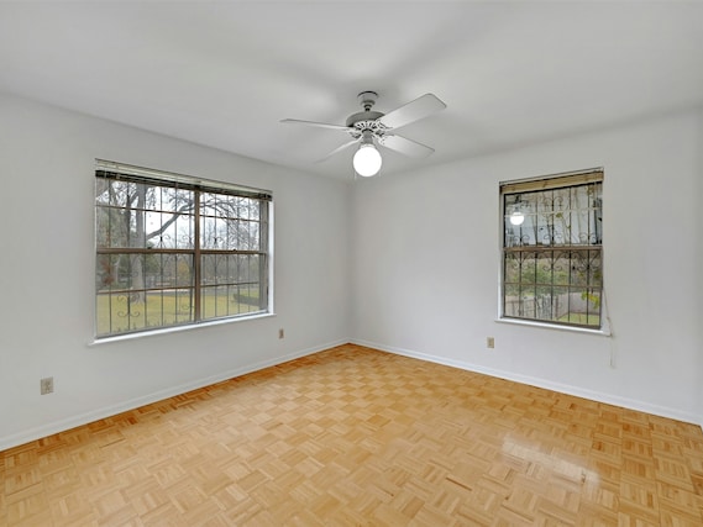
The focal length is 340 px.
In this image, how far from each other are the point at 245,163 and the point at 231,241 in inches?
35.0

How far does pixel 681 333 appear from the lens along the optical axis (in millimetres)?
2852

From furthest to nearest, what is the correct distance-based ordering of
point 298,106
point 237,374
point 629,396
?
point 237,374, point 629,396, point 298,106

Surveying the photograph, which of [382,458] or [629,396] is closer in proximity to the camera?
[382,458]

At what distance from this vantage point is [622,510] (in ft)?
5.97

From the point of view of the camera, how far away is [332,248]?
15.9 ft

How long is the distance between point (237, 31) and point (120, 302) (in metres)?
2.40

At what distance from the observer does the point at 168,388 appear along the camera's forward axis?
10.1 feet

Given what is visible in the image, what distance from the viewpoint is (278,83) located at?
2208 millimetres

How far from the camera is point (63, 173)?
97.7 inches

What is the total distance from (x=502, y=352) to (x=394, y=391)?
133 cm

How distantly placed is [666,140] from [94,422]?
5154 mm

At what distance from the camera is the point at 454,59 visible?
6.54 feet

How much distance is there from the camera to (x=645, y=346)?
2.99 m

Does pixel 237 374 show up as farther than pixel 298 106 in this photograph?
Yes

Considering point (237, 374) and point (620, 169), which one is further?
point (237, 374)

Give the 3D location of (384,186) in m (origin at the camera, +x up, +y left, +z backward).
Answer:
(1.07, -0.46, -4.73)

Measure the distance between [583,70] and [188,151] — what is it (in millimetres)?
3227

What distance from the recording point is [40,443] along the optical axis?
7.45 feet

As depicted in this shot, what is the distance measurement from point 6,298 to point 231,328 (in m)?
1.83

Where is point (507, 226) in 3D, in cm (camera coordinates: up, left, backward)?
(41, -172, -383)

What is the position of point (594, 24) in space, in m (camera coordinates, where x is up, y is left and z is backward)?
(1.19, -1.20, -1.73)

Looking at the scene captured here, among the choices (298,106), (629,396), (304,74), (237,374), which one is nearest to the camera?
(304,74)
